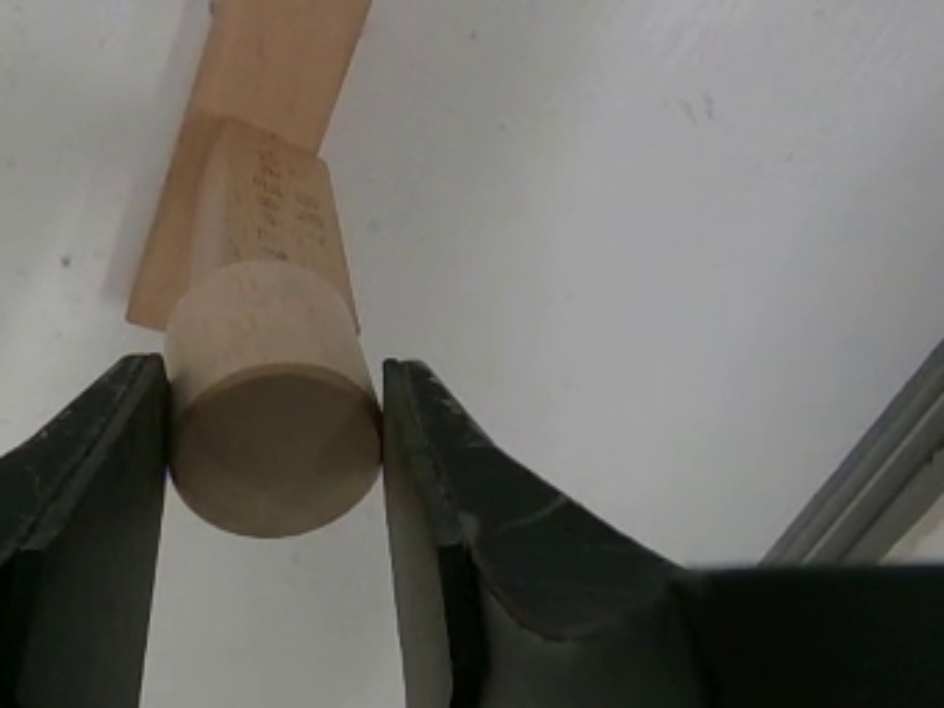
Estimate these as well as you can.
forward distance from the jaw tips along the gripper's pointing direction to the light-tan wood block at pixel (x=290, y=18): 9.8 centimeters.
